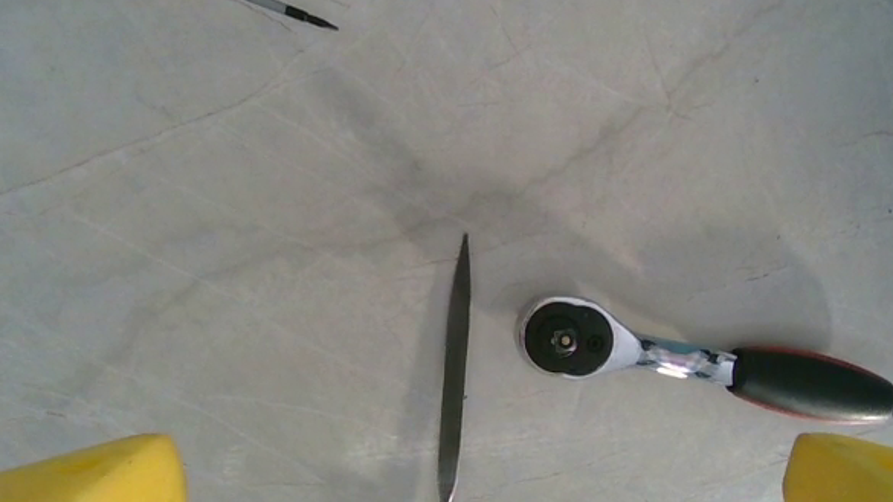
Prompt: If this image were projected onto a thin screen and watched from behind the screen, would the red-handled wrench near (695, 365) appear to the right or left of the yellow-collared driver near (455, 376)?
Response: left

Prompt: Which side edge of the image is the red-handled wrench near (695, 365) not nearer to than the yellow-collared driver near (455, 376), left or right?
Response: left

